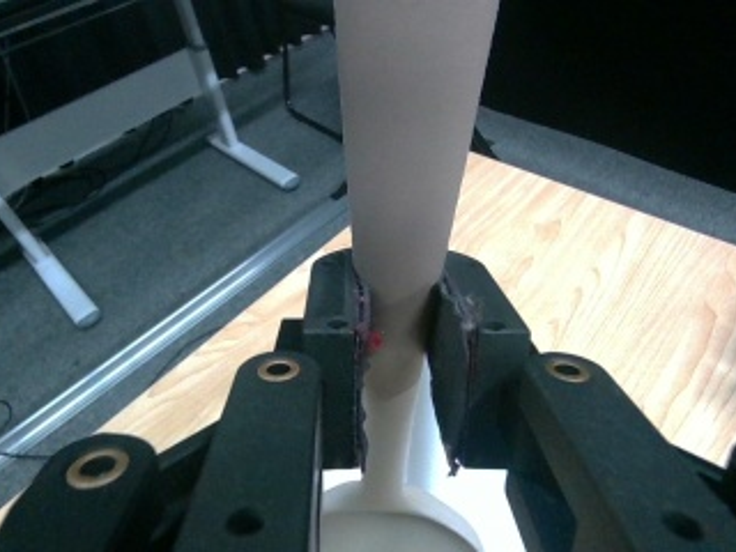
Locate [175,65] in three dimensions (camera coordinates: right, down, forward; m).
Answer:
(-0.580, -0.636, 1.469)

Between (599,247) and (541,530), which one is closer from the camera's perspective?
(541,530)

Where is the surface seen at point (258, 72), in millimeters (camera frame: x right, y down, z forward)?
(-494, -919, 2218)

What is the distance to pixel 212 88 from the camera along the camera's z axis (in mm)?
1548

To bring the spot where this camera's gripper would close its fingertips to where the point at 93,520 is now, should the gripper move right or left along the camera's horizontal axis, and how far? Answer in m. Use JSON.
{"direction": "left", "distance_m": 0.033}

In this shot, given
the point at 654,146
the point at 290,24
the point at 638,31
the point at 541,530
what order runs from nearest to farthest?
the point at 541,530
the point at 638,31
the point at 654,146
the point at 290,24

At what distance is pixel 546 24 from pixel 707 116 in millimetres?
452

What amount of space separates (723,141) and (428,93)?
1474 millimetres

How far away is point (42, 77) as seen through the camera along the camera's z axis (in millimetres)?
1451

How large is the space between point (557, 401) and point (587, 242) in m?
0.507

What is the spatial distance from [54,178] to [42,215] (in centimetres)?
21.6

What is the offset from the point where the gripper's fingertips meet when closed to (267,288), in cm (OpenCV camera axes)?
(-27.0, 2.7, 119.3)

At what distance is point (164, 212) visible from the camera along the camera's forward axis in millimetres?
1559

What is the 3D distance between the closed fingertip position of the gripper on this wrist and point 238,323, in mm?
404

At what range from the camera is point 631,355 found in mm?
434

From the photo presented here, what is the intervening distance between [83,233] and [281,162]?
675 mm

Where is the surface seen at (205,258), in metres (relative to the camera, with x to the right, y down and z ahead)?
(-0.463, -0.049, 1.400)

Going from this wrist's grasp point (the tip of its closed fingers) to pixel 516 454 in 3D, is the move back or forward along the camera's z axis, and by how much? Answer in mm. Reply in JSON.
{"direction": "back", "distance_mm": 33}

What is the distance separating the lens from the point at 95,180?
1.713 metres

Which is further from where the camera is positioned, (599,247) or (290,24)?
(290,24)

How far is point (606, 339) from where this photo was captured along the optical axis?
44.7 centimetres

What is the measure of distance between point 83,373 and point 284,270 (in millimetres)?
551

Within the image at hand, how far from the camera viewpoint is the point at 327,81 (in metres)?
2.106

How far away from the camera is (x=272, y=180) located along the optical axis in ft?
5.245

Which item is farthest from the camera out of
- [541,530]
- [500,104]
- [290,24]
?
[290,24]

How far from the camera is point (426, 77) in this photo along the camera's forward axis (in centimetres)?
6.4

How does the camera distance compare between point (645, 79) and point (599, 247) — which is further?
point (645, 79)
